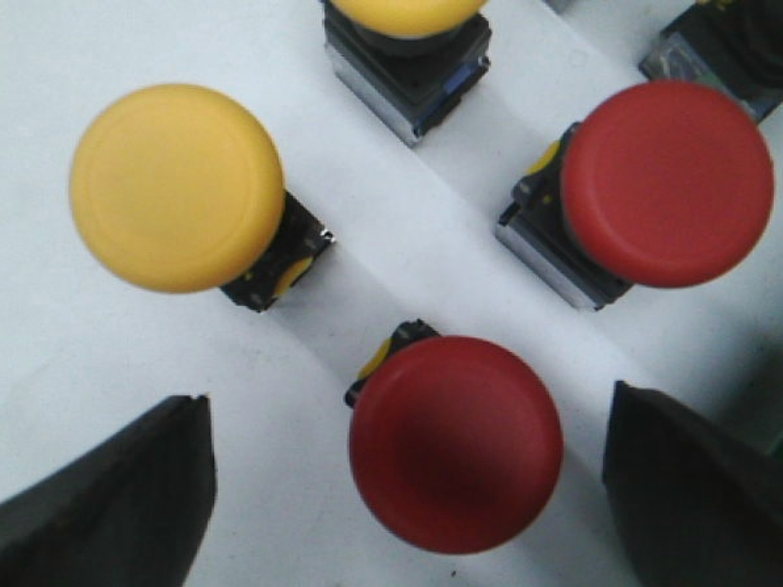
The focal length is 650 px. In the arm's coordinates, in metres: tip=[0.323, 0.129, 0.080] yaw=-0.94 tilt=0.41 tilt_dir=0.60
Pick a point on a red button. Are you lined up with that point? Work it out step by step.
Red button: at (455, 436)
Where the gripper would land: (406, 472)
Error right in the picture ≈ 0.008 m
Error up in the picture ≈ 0.006 m
Picture right, in the arm's axes = (cos(yaw), sin(yaw)) = (cos(-0.94), sin(-0.94)) = (0.590, -0.808)
Picture up, in the arm's axes = (-sin(yaw), cos(yaw)) = (0.808, 0.590)
Move = error right × picture right + error up × picture up = 0.008 × (0.590, -0.808) + 0.006 × (0.808, 0.590) = (0.010, -0.003) m
Goal = tip + move = (0.323, 0.129) + (0.010, -0.003) = (0.333, 0.126) m
Distance to move = √(0.010² + (-0.003)²) = 0.010 m
Lined up (within 0.02 m)? 0.010 < 0.02, so yes
